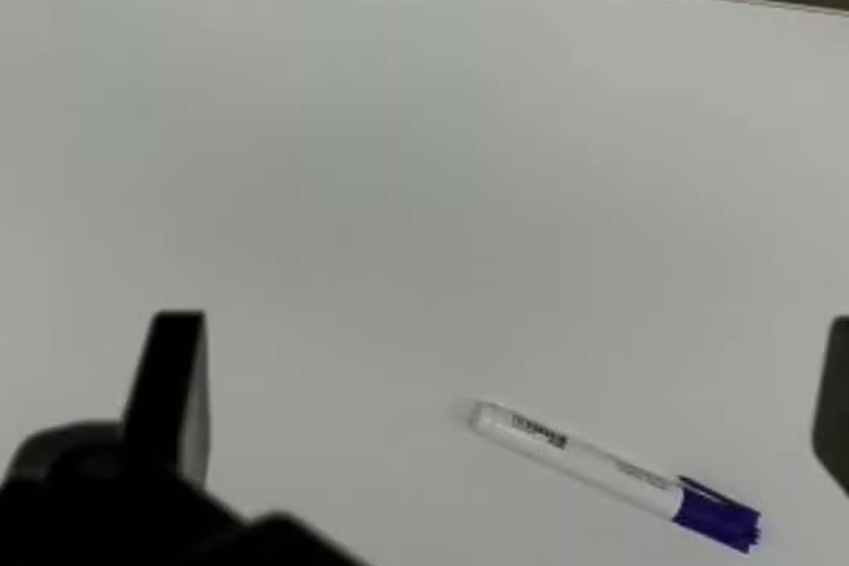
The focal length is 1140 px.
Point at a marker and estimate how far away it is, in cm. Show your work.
Position in the image: (656, 493)
Edges: (476, 409), (759, 535)
Size in pixels = √((759 − 476)² + (535 − 409)²) = 310 px
Real size ≈ 13.6 cm
Depth = focal length × real size ÷ size in pixels = 1140 × 13.6 ÷ 310 = 50.0 cm
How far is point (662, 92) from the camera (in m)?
0.480
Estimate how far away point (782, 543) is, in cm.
50.7
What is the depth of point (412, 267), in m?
0.497
